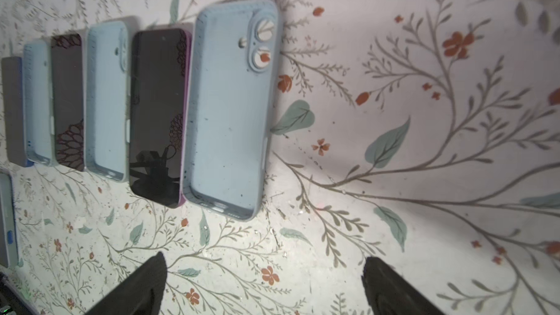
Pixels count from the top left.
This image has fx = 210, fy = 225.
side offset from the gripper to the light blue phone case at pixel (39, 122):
Left by 31.2 cm
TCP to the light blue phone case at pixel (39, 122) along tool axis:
21.4 cm
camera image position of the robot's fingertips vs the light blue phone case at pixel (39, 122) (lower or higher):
Lower
